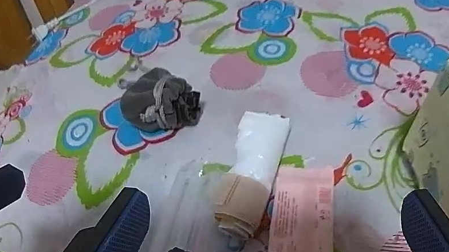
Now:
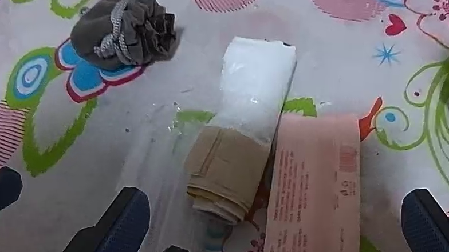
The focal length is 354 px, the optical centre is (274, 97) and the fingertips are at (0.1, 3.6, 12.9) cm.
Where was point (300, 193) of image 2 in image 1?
[292, 218]
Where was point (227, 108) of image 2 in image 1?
[241, 162]
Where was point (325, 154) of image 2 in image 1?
[309, 192]
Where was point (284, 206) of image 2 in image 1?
[281, 226]
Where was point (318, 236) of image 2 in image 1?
[304, 246]
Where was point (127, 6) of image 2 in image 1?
[166, 84]
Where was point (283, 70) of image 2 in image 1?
[280, 135]
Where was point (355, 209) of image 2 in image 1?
[329, 228]
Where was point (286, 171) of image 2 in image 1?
[282, 204]
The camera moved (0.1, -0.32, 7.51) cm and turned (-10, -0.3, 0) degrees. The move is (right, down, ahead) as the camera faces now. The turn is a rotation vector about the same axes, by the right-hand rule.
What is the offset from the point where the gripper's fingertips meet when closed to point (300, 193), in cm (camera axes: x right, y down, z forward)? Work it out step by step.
Match in image 1: (292, 218)
Lens distortion: too large to triangulate
Depth ≈ 14.6 cm
Right of the camera = (x − centre x) × depth / focal length = (300 − 274) × 14.6 / 354 = 1.1 cm
Down from the camera = (y − centre y) × depth / focal length = (193 − 97) × 14.6 / 354 = 4.0 cm
Offset = (right, down, depth) − fingertips = (1.1, 4.0, 14.6) − (0.1, 3.6, 12.9) = (1.0, 0.4, 1.7) cm
Is that point where the fingertips would close? no
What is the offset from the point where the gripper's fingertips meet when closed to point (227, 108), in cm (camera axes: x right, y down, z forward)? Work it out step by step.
Match in image 1: (241, 162)
Lens distortion: small
With the camera's turn undone = (241, 162) rotated by (10, 0.3, 0) degrees = (243, 99)
Parallax in x = 243 − 227 = 16 px
Pixels from centre = 243 − 274 = -31 px
Depth = (focal length × move right − pixels from centre × move ahead) / parallax = (354 × 0.1 − (-31) × 7.51) / 16 = (35.4 − (-232.81)) / 16 = 268.21 / 16 = 16.8 cm
Right of the camera = (x − centre x) × depth / focal length = (227 − 274) × 16.8 / 354 = -2.2 cm
Down from the camera = (y − centre y) × depth / focal length = (108 − 97) × 16.8 / 354 = 0.5 cm
Offset = (right, down, depth) − fingertips = (-2.2, 0.5, 16.8) − (0.1, 3.6, 12.9) = (-2.3, -3.1, 3.9) cm
Is that point where the fingertips would close? no
